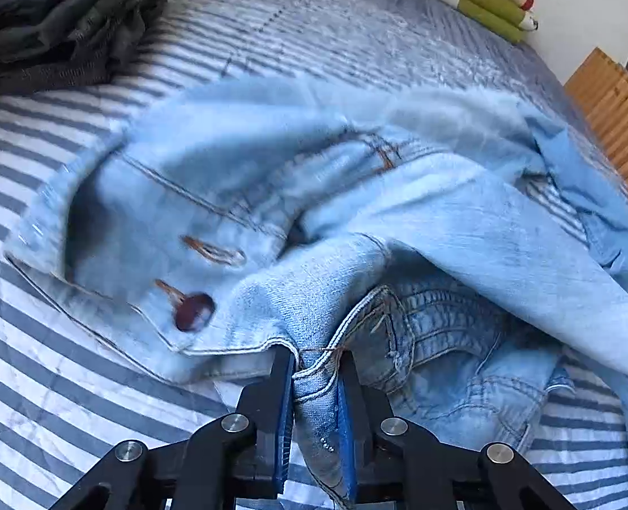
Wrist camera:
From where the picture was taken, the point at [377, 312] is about 13.5 cm away.
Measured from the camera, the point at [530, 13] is 97.3 cm away.
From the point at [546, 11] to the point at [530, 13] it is 44.0 cm.
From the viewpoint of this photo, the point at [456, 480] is 5.9 cm away.
